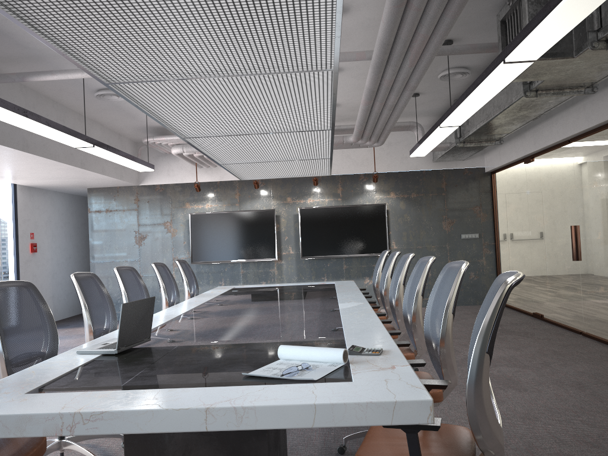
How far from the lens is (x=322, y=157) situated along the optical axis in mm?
6237

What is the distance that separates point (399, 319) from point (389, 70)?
2.25 metres

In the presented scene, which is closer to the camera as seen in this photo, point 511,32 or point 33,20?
point 33,20

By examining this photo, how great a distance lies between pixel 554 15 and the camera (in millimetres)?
2775

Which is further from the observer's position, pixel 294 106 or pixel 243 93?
pixel 294 106

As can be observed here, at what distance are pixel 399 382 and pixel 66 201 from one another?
1042 centimetres

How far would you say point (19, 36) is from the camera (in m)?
4.88

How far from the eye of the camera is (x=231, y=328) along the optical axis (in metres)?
3.68

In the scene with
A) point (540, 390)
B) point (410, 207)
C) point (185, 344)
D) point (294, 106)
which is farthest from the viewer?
point (410, 207)

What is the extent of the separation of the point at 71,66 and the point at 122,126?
296cm

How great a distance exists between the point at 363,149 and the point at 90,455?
7.67 m

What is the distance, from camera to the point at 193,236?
9815 millimetres

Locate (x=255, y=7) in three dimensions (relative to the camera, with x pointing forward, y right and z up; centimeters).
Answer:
(220, -20, 92)

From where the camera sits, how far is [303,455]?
3.27 meters

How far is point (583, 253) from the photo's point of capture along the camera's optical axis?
21.0 feet

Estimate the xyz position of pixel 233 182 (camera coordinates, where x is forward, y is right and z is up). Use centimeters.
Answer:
(993, -133, 86)

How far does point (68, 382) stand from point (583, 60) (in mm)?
4320

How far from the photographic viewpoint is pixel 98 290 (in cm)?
430

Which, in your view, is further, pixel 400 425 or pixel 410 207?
pixel 410 207

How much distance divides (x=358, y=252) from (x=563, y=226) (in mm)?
3687

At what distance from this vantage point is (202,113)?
393cm

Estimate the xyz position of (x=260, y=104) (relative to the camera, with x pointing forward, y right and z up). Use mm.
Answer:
(3753, -307, 878)

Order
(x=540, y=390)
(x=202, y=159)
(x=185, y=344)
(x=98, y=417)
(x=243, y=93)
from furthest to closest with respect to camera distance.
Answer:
(x=202, y=159), (x=540, y=390), (x=243, y=93), (x=185, y=344), (x=98, y=417)
